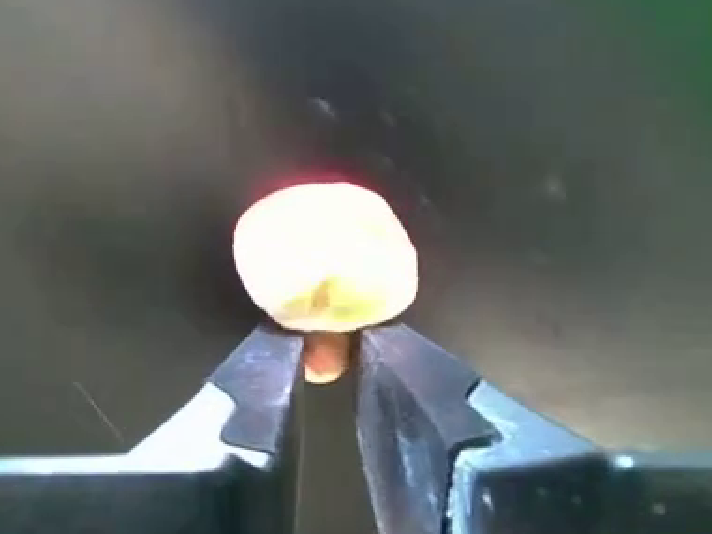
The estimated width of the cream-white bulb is three centimetres.
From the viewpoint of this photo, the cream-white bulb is ten centimetres away.
